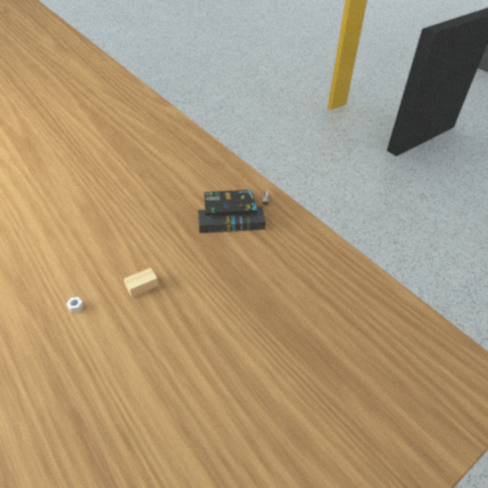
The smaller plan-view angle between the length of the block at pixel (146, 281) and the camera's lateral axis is 32 degrees.
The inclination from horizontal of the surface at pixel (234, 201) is 16 degrees.
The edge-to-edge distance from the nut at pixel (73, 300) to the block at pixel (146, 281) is 57 millimeters.
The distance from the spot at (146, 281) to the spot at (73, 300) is 92 millimeters.
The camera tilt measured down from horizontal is 45 degrees.
